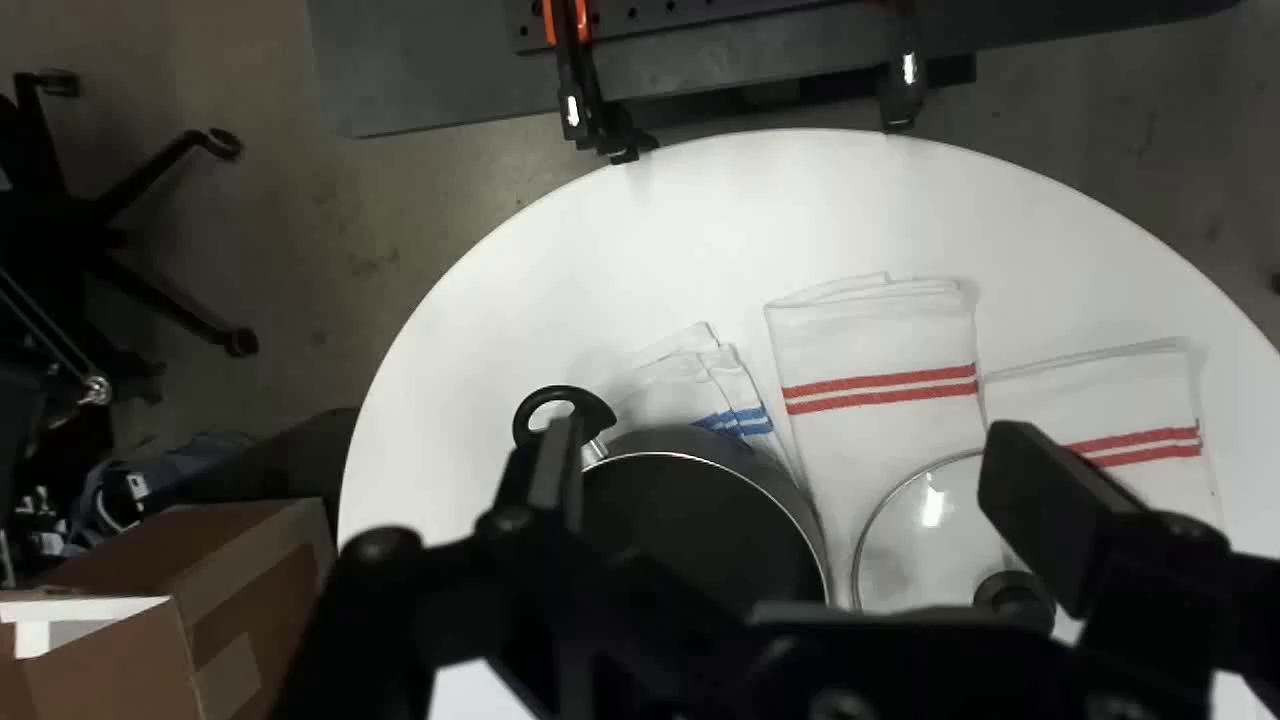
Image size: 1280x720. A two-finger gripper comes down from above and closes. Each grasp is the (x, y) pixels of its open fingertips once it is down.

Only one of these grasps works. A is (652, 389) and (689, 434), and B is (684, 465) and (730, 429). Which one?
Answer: B

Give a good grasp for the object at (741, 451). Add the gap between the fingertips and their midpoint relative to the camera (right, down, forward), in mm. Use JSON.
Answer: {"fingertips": [[722, 481], [754, 436]], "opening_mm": 45, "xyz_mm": [74, 74, 564]}

